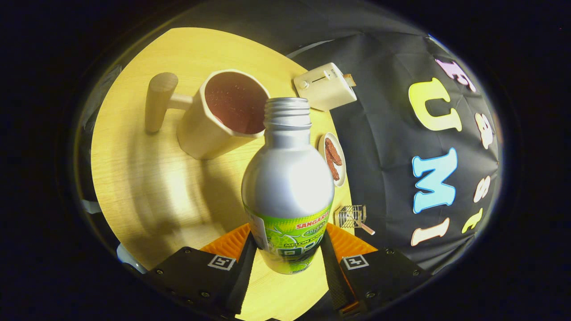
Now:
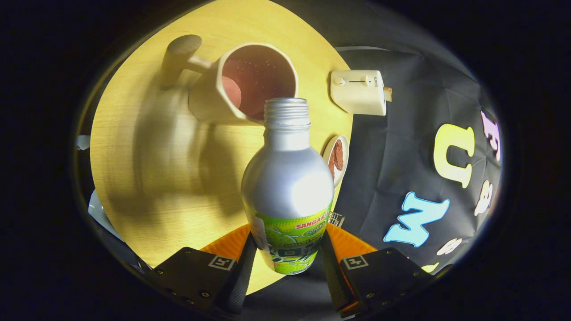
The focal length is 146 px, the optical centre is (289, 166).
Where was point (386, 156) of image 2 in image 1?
[376, 137]
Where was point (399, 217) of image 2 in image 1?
[416, 185]
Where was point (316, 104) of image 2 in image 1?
hidden
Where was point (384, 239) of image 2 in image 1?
[414, 211]
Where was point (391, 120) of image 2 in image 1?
[364, 102]
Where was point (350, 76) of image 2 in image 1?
[310, 77]
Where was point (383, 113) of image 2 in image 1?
[354, 98]
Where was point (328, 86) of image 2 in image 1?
[295, 93]
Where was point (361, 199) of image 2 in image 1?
[373, 184]
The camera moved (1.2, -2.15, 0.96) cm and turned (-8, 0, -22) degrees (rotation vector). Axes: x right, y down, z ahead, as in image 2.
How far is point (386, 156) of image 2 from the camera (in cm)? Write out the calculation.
In image 1: (376, 137)
Lens distortion: too large to triangulate
Depth: about 57.2 cm
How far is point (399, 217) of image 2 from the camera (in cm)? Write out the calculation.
In image 1: (416, 185)
Lens distortion: too large to triangulate
Depth: about 50.7 cm
